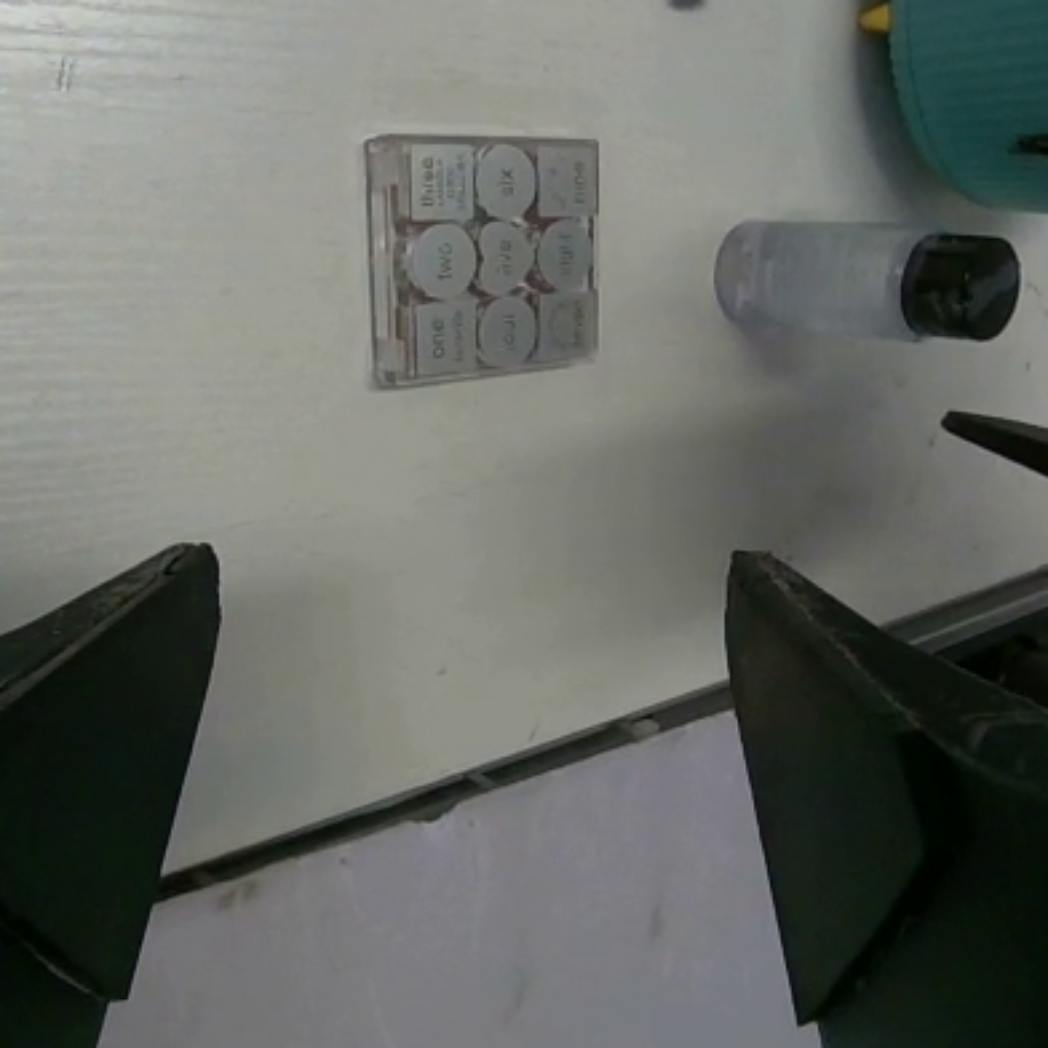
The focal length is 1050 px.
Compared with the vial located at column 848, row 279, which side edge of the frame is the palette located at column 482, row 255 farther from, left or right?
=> Right.
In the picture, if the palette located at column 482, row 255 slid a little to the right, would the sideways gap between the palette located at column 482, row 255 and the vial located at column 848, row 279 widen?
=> No.
